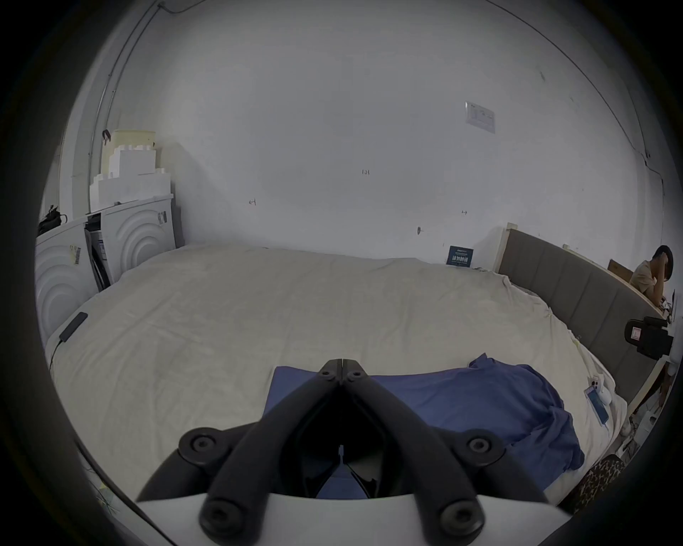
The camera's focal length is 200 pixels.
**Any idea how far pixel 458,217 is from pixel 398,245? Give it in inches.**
~16.0 inches

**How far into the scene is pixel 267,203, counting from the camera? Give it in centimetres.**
~107.2 centimetres

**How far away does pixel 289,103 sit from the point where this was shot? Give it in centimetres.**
~83.7 centimetres

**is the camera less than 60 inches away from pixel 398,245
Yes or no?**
yes

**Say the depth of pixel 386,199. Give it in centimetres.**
~103.0 centimetres

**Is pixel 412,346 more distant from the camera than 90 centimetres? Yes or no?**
no

